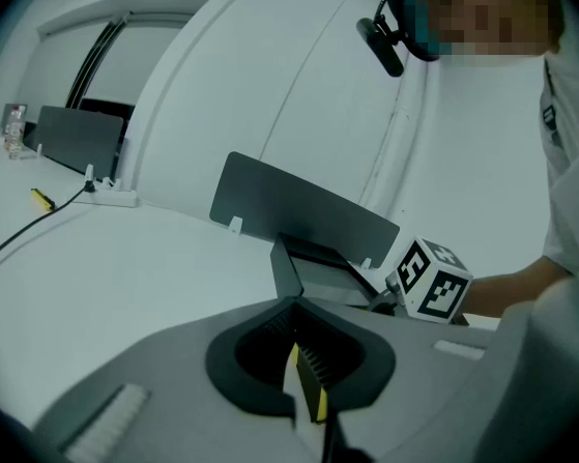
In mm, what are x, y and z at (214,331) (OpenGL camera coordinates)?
(-32, -43, -58)

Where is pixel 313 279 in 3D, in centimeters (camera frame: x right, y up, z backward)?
(4.8, -9.8, -31.1)

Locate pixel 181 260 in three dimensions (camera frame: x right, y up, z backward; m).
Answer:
(-0.218, -0.062, -0.282)

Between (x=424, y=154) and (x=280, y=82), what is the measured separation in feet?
2.702

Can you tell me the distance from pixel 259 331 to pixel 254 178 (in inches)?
18.37

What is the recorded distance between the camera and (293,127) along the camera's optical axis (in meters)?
0.548

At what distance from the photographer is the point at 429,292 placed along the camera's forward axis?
12.1cm

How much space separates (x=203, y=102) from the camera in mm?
435

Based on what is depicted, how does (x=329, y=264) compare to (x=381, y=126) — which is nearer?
(x=329, y=264)

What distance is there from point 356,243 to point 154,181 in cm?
87.6

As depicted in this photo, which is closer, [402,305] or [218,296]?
[402,305]

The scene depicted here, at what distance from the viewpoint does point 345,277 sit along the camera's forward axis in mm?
374

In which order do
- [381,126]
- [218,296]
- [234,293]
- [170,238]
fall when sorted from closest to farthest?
1. [218,296]
2. [234,293]
3. [170,238]
4. [381,126]

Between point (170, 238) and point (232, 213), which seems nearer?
point (170, 238)

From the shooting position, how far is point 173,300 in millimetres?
194

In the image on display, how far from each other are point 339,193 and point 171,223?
66.1 cm

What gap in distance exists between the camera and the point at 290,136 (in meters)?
0.557

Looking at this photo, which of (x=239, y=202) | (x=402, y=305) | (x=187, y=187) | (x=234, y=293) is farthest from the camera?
(x=187, y=187)

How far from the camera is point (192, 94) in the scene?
1.351 ft

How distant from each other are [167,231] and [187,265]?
0.148m

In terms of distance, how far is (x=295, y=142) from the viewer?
57.0 cm

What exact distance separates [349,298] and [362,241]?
421 millimetres

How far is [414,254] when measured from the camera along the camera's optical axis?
0.161 m
